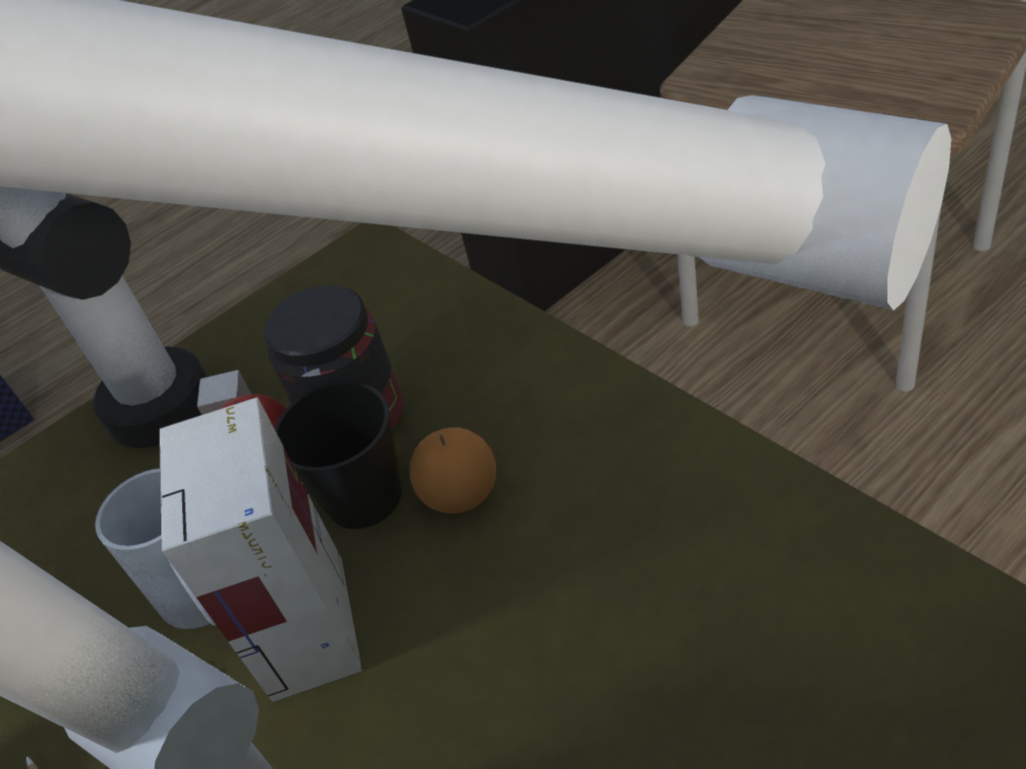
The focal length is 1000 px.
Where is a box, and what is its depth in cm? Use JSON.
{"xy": [256, 549], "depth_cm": 54.2}
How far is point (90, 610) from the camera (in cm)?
37.6
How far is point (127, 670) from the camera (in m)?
0.39
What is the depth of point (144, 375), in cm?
80.2
